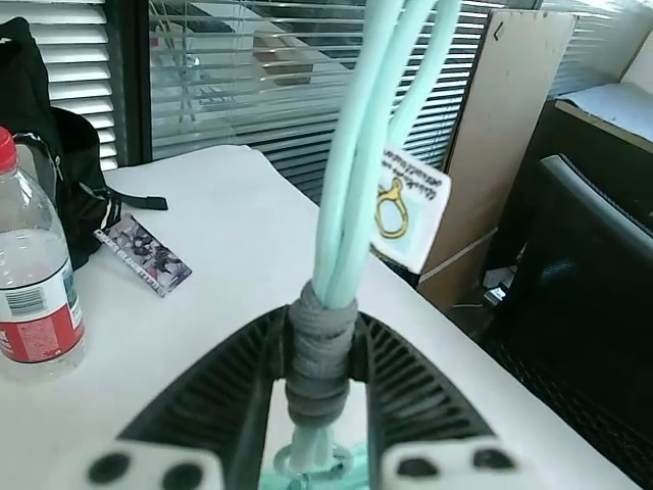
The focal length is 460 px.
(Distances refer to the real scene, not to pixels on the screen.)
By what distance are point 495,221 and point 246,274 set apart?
1084 millimetres

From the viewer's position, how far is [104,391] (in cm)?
40.7

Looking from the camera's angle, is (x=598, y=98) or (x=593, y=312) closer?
(x=593, y=312)

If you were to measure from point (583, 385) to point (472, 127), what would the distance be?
641 millimetres

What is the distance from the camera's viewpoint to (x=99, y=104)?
61.4 centimetres

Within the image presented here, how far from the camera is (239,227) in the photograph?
0.61m

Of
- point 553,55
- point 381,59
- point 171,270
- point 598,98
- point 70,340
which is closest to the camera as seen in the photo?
point 381,59

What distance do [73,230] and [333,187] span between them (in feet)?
1.43

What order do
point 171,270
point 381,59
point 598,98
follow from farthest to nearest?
1. point 598,98
2. point 171,270
3. point 381,59

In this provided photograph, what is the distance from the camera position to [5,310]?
334 mm

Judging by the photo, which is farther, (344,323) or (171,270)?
(171,270)

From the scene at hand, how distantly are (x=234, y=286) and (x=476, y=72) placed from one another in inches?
28.58

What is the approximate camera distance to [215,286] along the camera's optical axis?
1.726 ft

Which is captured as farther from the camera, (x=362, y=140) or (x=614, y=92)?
(x=614, y=92)

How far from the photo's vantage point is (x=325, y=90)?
2.853ft

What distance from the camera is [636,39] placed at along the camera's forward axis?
1528 millimetres

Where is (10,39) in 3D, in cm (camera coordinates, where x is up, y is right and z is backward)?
(17.6, -27.9, -38.9)

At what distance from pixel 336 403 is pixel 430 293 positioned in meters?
1.28

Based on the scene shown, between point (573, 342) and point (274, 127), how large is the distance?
1.952 feet

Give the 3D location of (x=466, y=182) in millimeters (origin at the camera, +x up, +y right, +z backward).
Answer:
(161, 331, -1174)

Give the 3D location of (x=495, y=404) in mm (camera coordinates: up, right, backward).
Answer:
(-166, 165, -480)

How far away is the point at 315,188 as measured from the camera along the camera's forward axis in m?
1.00

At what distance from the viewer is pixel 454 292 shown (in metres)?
1.51
